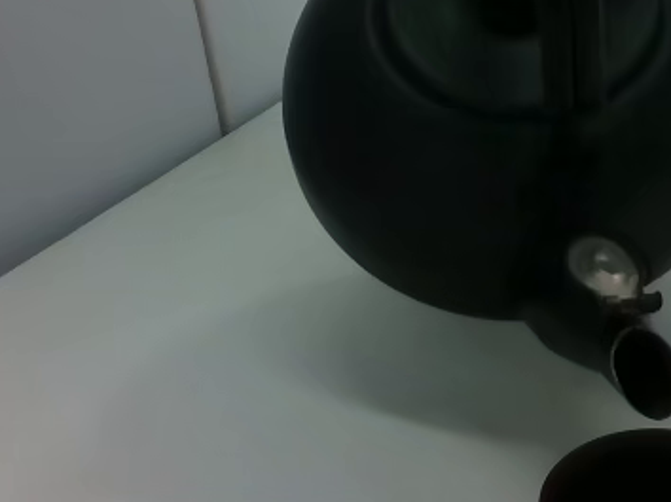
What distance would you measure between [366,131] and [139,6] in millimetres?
245

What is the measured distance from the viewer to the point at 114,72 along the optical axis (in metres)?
0.49

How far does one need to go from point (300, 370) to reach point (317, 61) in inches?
4.42

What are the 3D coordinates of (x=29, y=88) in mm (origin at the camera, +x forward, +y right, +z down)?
(456, -121, -65)

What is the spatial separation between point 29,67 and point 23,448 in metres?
0.17

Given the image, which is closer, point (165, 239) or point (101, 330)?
point (101, 330)

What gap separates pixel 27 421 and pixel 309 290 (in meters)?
0.10

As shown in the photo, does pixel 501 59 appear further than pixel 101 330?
No

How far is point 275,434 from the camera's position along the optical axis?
33.6 centimetres

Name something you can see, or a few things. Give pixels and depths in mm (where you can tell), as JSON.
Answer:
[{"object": "teapot", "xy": [518, 107], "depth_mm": 263}, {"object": "spout", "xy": [635, 362]}]

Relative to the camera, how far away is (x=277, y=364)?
1.208 feet

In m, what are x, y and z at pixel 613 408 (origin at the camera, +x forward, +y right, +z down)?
(0.322, 0.077, 0.043)

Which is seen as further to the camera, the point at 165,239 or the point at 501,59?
the point at 165,239

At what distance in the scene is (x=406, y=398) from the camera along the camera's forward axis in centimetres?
34.1

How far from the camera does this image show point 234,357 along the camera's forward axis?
0.38m

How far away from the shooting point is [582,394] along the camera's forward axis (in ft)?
1.08

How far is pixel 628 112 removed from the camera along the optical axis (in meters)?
0.26

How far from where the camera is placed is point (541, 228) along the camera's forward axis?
10.32 inches
